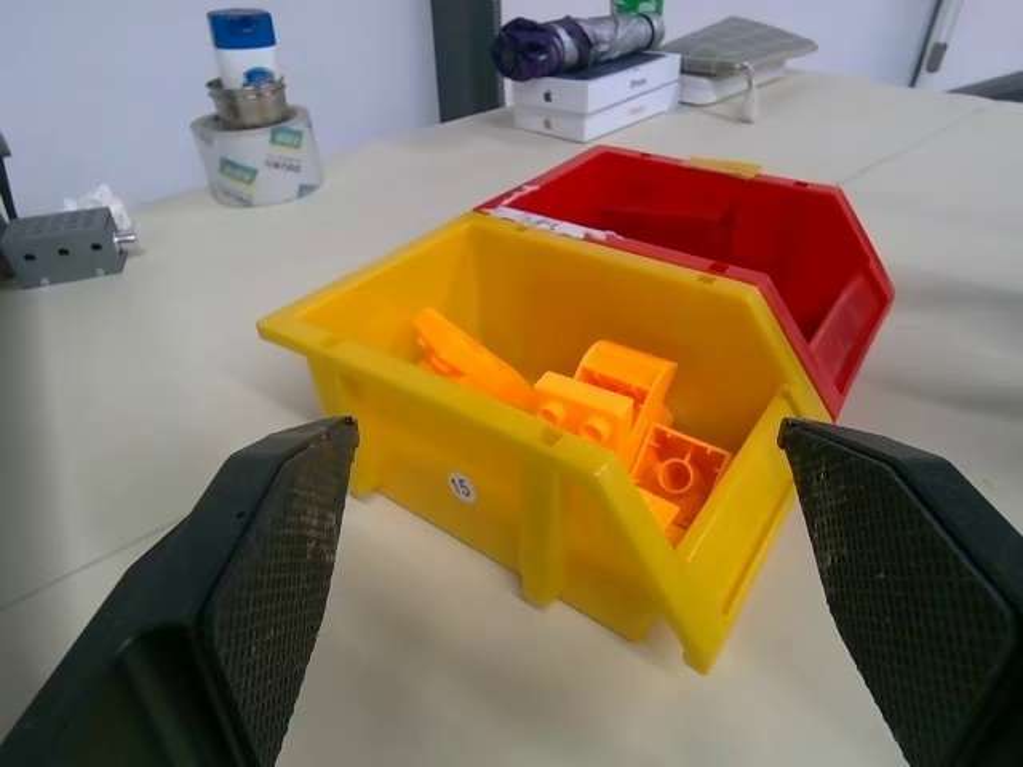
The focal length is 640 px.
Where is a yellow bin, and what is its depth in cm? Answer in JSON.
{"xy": [531, 494], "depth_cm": 17.5}
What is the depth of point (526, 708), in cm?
17.6
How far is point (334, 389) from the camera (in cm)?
21.1
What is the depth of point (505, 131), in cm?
65.9
